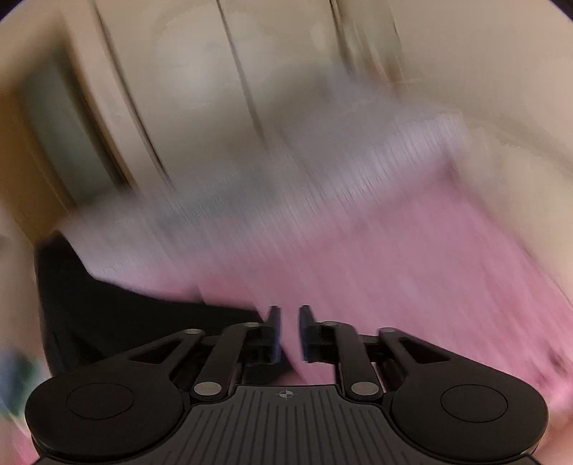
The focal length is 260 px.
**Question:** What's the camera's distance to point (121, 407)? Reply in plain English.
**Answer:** From the look of it, point (121, 407) is 44 mm from the camera.

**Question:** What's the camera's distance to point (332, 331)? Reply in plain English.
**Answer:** From the look of it, point (332, 331) is 93 mm from the camera.

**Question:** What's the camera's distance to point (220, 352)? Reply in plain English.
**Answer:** From the look of it, point (220, 352) is 74 mm from the camera.

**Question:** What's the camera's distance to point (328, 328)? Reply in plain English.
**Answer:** From the look of it, point (328, 328) is 96 mm from the camera.

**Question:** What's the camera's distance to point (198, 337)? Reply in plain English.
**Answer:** From the look of it, point (198, 337) is 83 mm from the camera.

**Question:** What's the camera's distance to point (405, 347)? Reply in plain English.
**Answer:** From the look of it, point (405, 347) is 77 mm from the camera.

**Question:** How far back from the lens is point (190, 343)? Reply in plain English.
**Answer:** Point (190, 343) appears at a camera distance of 78 mm.

